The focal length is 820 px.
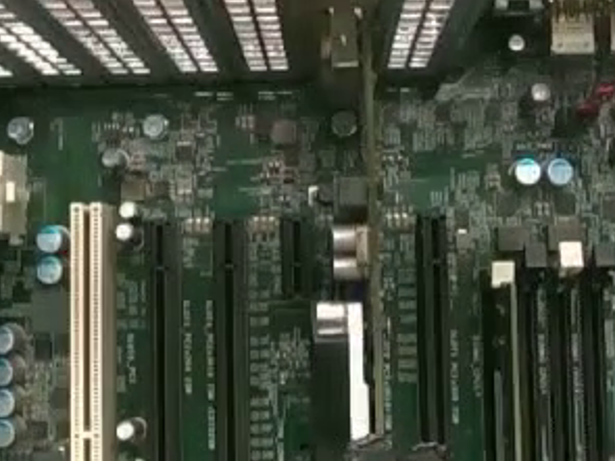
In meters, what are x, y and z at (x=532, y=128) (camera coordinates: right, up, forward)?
(0.070, 0.032, 0.253)

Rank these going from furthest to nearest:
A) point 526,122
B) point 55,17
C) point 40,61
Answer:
1. point 526,122
2. point 40,61
3. point 55,17

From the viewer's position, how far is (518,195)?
25.1cm

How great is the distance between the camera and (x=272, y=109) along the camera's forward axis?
0.842ft

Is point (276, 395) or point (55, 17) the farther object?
point (276, 395)

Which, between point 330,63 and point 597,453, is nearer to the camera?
point 330,63

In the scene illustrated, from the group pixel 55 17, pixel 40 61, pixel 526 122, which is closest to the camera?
pixel 55 17

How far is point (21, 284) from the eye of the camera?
25.4 centimetres

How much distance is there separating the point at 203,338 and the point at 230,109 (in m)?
0.07

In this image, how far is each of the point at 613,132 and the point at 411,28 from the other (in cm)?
8.4

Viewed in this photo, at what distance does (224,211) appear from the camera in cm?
25.4

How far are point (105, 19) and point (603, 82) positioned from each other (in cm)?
15.0

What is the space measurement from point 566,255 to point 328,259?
70mm

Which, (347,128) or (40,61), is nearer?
(40,61)

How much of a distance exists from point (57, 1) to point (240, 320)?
0.11m

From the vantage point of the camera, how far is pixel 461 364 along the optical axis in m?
0.25

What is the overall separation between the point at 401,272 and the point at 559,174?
0.06 meters

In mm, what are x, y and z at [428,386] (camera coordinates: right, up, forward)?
(37, -47, 246)

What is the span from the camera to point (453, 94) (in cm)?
25.5

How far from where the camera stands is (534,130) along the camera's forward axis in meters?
0.25

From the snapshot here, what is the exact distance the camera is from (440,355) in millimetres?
247

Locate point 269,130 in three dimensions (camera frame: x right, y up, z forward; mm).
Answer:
(-11, 31, 256)

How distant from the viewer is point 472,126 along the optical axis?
10.00 inches
